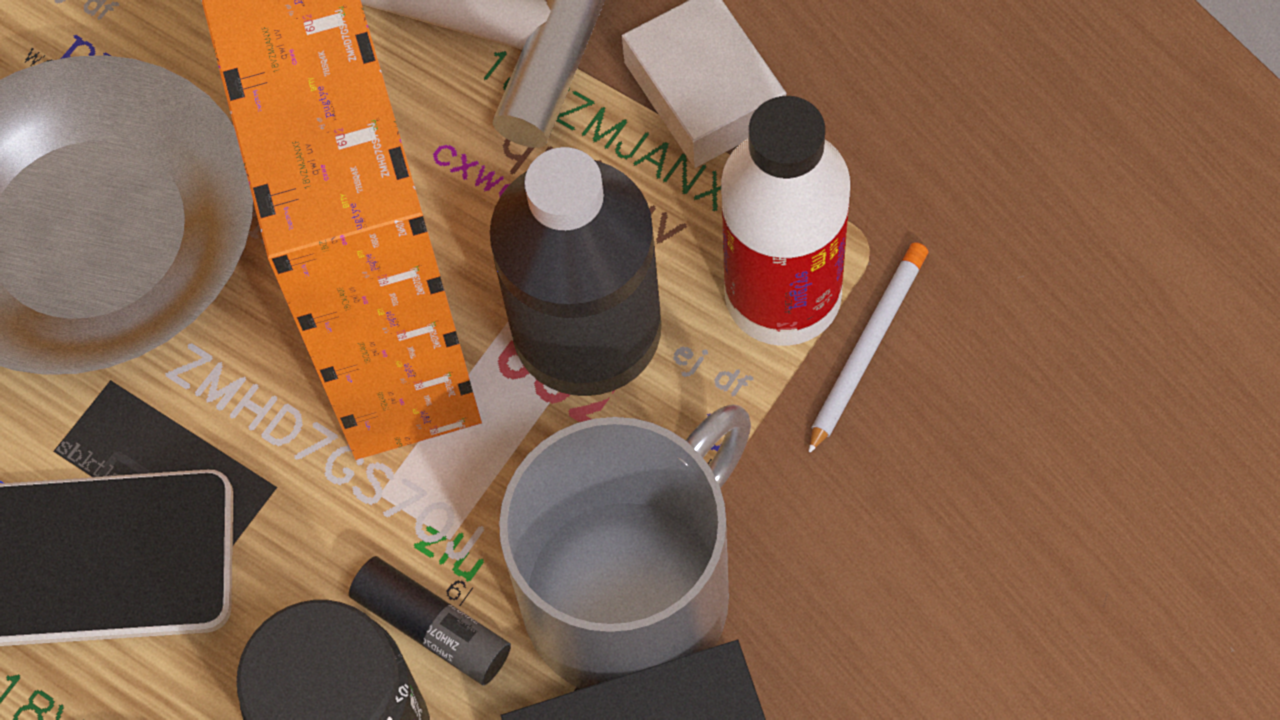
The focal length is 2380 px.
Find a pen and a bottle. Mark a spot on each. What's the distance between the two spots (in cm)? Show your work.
Pen: pixel (867, 344), depth ≈ 104.6 cm
Bottle: pixel (577, 273), depth ≈ 95.3 cm
Gap across the image ≈ 12.8 cm
Depth gap = 104.6 - 95.3 = 9.3 cm
Total distance = √(gap across the image² + depth gap²) = √(12.8² + 9.3²) = 15.8 cm
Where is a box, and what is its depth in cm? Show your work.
Location: (342, 217)
Edges: (262, 235), (415, 191)
Size in pixels = √((415 - 262)² + (235 - 191)²) = 159 px
True size ≈ 5.7 cm
Depth = focal length × true size / size in pixels = 2380 × 5.7 / 159 = 85.3 cm
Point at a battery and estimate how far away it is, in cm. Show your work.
Location: (429, 620)
Edges: (357, 572), (501, 667)
Size in pixels = √((501 - 357)² + (667 - 572)²) = 173 px
True size ≈ 7.3 cm
Depth = focal length × true size / size in pixels = 2380 × 7.3 / 173 = 100.4 cm
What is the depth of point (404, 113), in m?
1.110
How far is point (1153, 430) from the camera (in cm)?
103.3
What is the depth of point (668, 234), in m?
1.078
